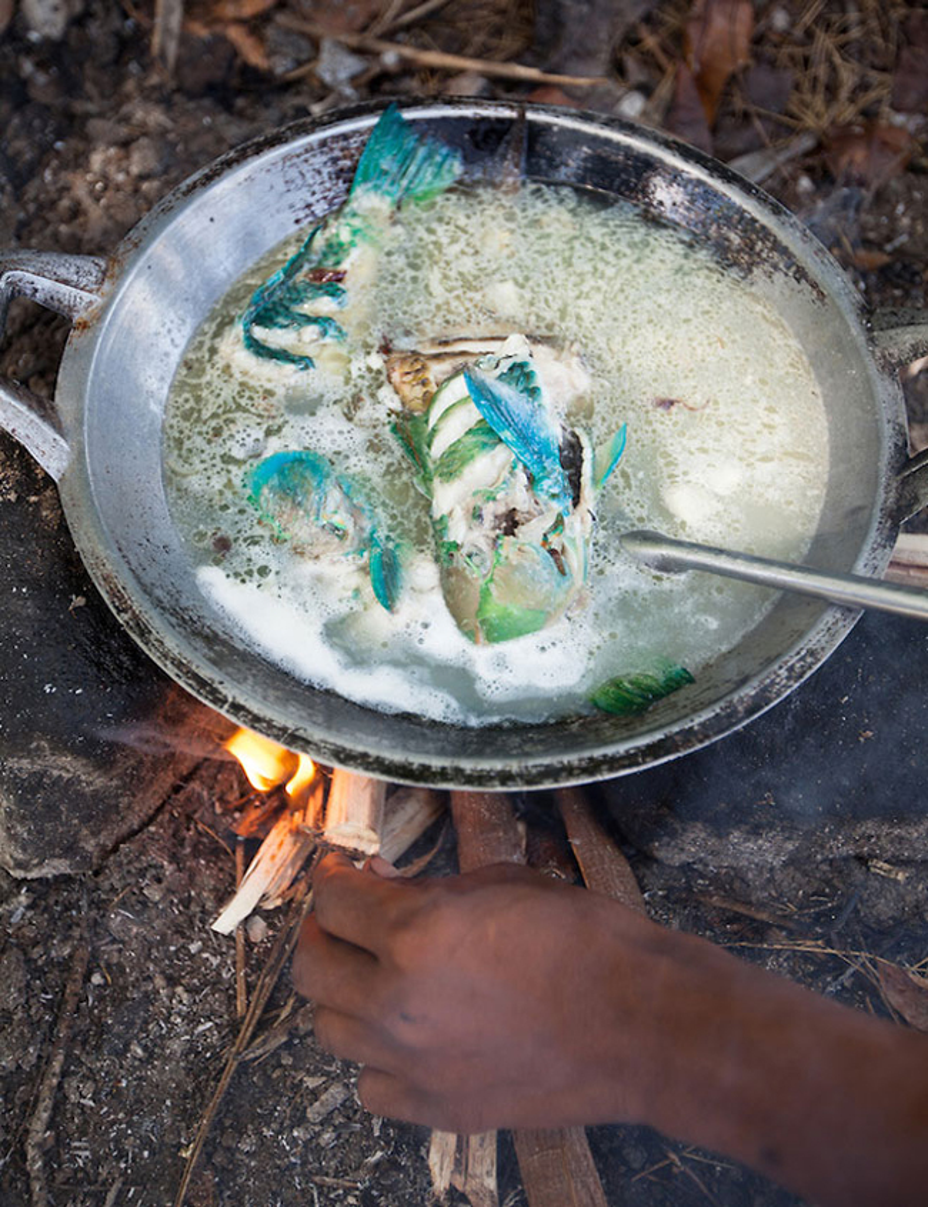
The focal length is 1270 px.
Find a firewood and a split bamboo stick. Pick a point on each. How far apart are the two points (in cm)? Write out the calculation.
Firewood: pixel (276, 862), depth: about 46.1 cm
Split bamboo stick: pixel (597, 852), depth: about 45.7 cm
Offset across the image: about 11.6 cm
Depth offset = 46.1 - 45.7 = 0.4 cm
Distance = sqrt(offset across the image^2 + depth offset^2) = sqrt(11.6^2 + 0.4^2) = 11.6 cm
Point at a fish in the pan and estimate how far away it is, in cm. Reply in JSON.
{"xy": [503, 486], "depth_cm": 41.0}
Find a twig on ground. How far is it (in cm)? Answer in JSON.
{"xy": [436, 56], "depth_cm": 60.0}
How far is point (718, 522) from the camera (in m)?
0.434
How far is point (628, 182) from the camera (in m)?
0.467
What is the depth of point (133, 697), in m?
0.444
